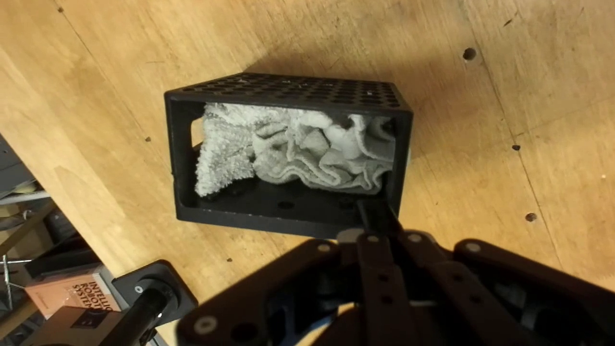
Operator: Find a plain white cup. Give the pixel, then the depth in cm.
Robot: I can't answer that: there isn't a plain white cup in the photo.
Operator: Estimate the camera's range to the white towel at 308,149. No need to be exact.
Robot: 24 centimetres or so.
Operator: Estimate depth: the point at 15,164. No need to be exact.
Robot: 97 centimetres or so.
